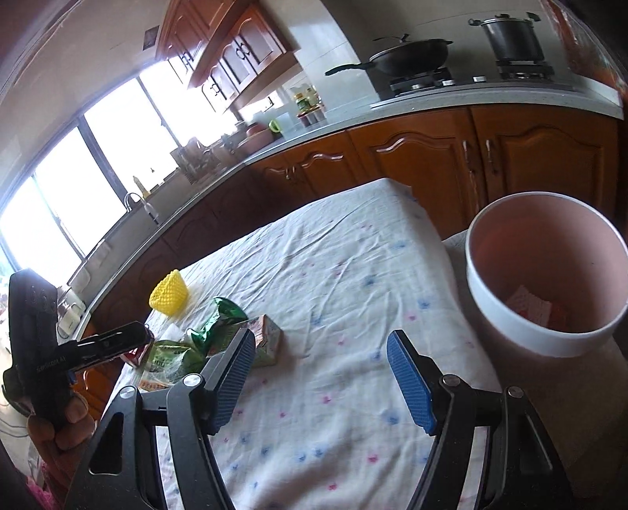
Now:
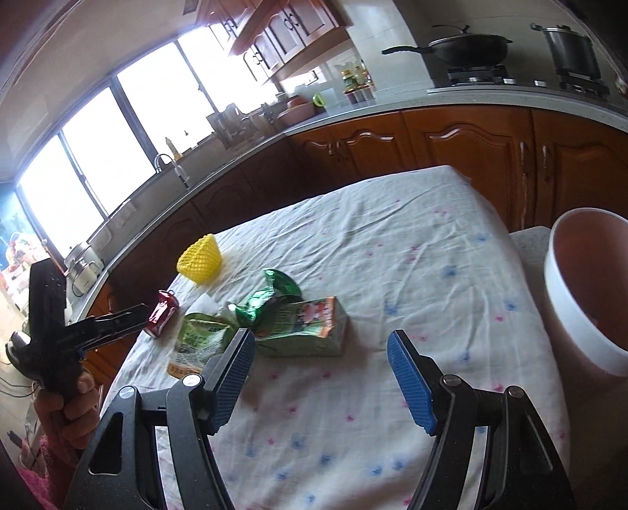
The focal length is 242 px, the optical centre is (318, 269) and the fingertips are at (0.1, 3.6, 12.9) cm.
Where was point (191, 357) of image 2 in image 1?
[160, 375]
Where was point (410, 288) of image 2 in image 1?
[334, 300]
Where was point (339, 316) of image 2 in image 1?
[271, 331]
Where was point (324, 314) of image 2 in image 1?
[257, 330]
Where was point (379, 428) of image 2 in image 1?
[304, 422]
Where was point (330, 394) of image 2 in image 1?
[267, 397]
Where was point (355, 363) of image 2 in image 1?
[285, 369]
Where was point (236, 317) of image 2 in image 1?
[192, 340]
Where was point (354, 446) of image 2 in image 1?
[285, 438]
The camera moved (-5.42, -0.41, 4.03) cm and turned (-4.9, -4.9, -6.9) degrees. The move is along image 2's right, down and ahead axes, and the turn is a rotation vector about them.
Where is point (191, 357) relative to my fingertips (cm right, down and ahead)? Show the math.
Same point in image 1: (160, 375)
Lens distortion: too large to triangulate
Estimated depth ≈ 20.5 cm
Right of the camera ≈ -12.6 cm
Down from the camera ≈ 8.8 cm
From the fingertips = (right, down, depth) - fingertips = (-12.6, 8.8, 20.5) - (0.1, 3.6, 12.9) = (-12.7, 5.2, 7.6) cm
Would the fingertips close on that exact spot? no
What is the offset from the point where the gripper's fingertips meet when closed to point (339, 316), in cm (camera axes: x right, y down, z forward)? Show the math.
Same point in image 1: (271, 331)
Lens distortion: small
With the camera's turn undone = (271, 331) rotated by (4.9, 4.9, 6.9) degrees = (287, 304)
Parallax in x = 287 - 339 = -52 px
Pixels from centre = 287 - 318 = -31 px
Depth = (focal length * move right - pixels from centre * move ahead) / parallax = (242 * (-5.42) - (-31) * 4.03) / (-52) = (-1311.64 - (-124.93)) / (-52) = -1186.71 / (-52) = 22.8 cm
Right of the camera = (x - centre x) * depth / focal length = (339 - 318) * 22.8 / 242 = 2.0 cm
Down from the camera = (y - centre y) * depth / focal length = (316 - 269) * 22.8 / 242 = 4.4 cm
From the fingertips = (right, down, depth) - fingertips = (2.0, 4.4, 22.8) - (0.1, 3.6, 12.9) = (1.9, 0.8, 9.9) cm
Would the fingertips close on that exact spot? no
